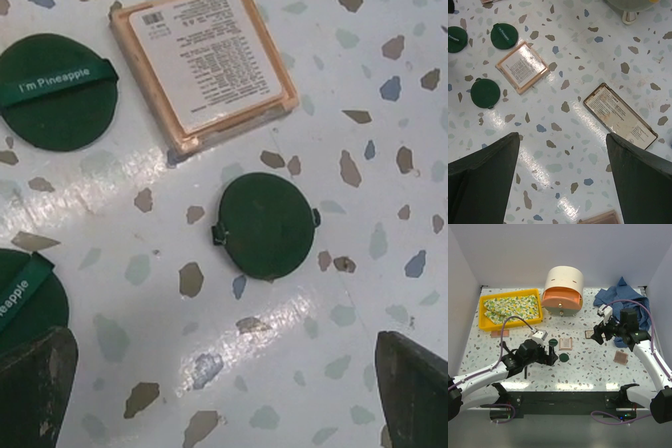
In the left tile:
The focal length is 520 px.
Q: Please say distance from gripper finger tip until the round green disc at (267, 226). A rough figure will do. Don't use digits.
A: eleven centimetres
